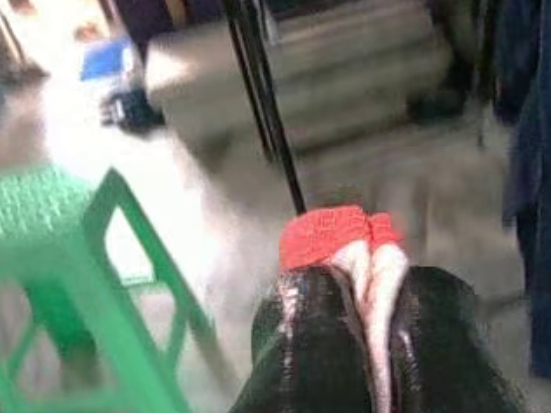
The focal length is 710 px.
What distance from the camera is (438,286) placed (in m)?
0.084

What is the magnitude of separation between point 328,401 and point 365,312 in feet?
0.068

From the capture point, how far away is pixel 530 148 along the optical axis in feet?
2.627

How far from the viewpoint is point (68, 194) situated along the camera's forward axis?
3.352 feet

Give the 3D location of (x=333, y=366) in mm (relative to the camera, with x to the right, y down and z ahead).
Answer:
(6, 16, 69)

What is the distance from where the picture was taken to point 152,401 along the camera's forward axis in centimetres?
105.4

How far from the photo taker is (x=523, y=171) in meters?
0.819

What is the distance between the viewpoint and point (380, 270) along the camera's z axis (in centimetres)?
8.9

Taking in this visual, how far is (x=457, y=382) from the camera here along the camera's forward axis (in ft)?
0.219

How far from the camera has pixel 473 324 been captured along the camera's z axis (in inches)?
3.09

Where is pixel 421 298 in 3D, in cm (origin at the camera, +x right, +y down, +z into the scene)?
(1.7, 1.1, 8.1)

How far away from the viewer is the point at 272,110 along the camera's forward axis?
3.594 ft

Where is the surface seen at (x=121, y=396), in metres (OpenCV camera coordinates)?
(-0.227, 0.283, 1.050)
